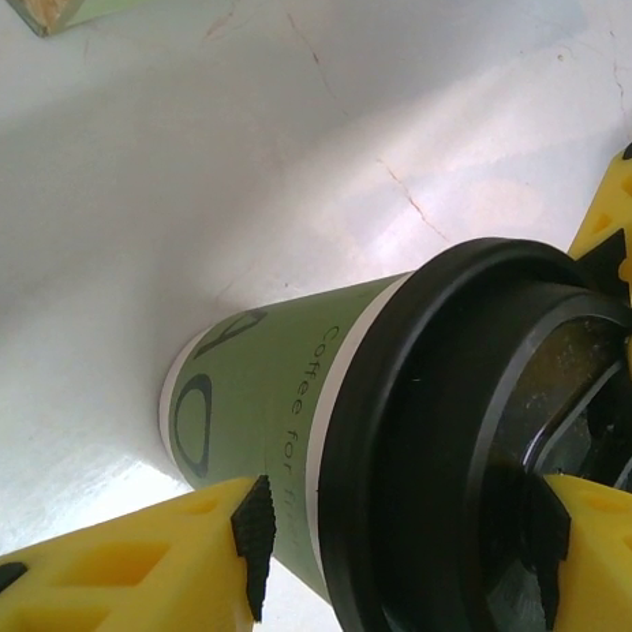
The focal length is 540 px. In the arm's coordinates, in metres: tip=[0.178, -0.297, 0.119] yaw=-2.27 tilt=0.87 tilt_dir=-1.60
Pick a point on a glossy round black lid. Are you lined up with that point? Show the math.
Glossy round black lid: at (430, 441)
Spot straight below the gripper: (398, 503)
Offset right in the picture ~ -0.005 m (as if seen from straight overhead; perspective puts the point's pixel right of the landing spot)
Offset up in the picture ~ 0.013 m
Picture right, in the arm's axes = (cos(yaw), sin(yaw)) = (cos(-2.27), sin(-2.27)) = (-0.644, -0.765)
Picture up, in the arm's axes = (-sin(yaw), cos(yaw)) = (0.765, -0.644)
Move = offset right * picture right + offset up * picture up = -0.005 * (-0.644, -0.765) + 0.013 * (0.765, -0.644) = (0.013, -0.005) m
Goal = tip + move = (0.178, -0.297) + (0.013, -0.005) = (0.191, -0.302) m
Distance to move = sqrt(0.013**2 + (-0.005)**2) = 0.014 m
Lined up (within 0.02 m)? 0.014 < 0.02, so yes
